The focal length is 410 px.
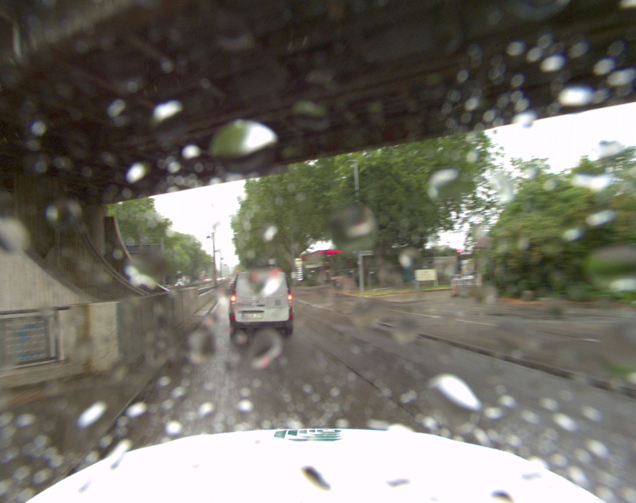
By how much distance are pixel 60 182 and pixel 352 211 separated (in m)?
23.6

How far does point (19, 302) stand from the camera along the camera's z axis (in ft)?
25.7

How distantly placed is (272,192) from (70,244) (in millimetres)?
29720

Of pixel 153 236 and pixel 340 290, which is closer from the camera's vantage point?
pixel 340 290

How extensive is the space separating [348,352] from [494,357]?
2.76m

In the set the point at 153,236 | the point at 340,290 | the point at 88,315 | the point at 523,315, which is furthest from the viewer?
the point at 153,236

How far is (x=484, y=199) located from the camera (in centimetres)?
4236

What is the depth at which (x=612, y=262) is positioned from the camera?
16.7 metres

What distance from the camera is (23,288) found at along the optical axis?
790cm

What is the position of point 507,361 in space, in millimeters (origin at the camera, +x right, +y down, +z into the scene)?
(3337, 1938, 7343)

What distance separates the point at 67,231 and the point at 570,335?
44.6 feet

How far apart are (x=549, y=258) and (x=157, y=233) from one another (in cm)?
6833

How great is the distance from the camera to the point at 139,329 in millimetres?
7259

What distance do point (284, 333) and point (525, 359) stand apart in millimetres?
5507

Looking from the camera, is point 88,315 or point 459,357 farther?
point 459,357

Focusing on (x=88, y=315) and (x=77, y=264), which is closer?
(x=88, y=315)

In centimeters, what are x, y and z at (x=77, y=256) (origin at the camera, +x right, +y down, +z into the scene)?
(-735, 17, 1219)

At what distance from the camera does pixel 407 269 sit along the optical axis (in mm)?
51443

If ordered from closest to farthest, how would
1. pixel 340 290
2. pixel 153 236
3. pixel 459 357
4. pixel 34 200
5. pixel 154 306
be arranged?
pixel 459 357, pixel 154 306, pixel 34 200, pixel 340 290, pixel 153 236

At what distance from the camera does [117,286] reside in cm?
1235

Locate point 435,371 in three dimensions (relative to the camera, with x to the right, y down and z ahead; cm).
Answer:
(188, 191, 663)

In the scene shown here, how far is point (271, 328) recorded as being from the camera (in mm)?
10264

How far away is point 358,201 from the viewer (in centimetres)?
3131
